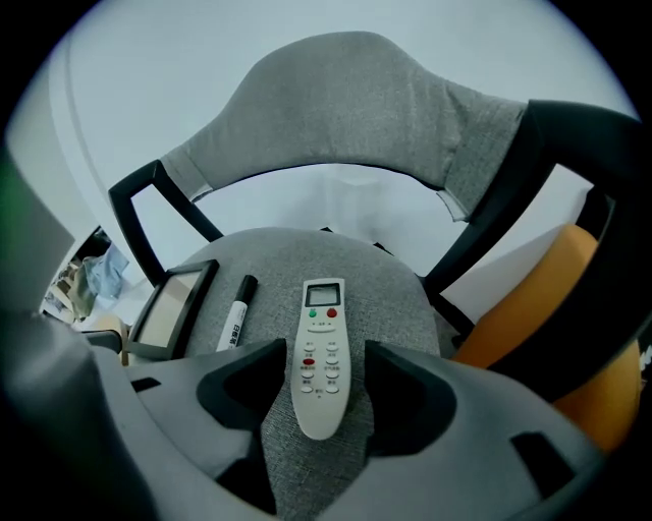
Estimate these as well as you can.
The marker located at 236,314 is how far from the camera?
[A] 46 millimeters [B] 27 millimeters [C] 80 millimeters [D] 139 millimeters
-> [D] 139 millimeters
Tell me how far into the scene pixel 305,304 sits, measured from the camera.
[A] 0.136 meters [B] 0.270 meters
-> [A] 0.136 meters
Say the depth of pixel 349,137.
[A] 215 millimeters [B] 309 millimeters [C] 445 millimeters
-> [A] 215 millimeters
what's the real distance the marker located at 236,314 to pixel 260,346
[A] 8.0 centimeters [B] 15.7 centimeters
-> [A] 8.0 centimeters
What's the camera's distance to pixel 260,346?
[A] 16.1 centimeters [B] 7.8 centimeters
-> [B] 7.8 centimeters
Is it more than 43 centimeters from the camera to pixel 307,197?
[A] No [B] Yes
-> [B] Yes
